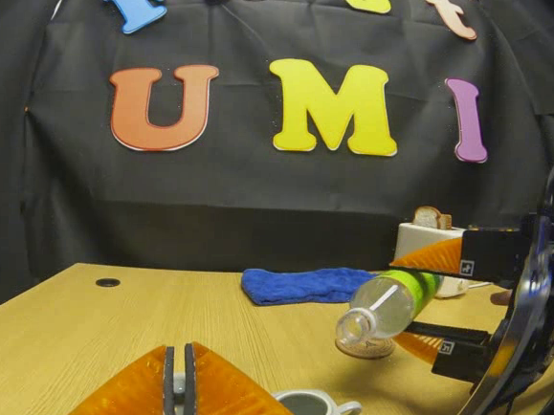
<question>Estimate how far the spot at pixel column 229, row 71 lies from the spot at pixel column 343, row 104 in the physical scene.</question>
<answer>About 0.324 m apart.</answer>
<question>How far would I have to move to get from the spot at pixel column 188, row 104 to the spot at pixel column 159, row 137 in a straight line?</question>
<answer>I get 0.127 m.</answer>
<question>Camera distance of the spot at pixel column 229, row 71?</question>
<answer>I'd estimate 0.760 m.</answer>
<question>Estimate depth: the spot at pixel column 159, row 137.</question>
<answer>Approximately 0.734 m.</answer>
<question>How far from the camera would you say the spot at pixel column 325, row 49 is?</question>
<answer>The camera is 0.783 m from the spot at pixel column 325, row 49.</answer>
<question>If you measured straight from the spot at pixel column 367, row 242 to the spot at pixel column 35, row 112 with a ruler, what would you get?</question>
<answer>Looks like 1.048 m.</answer>
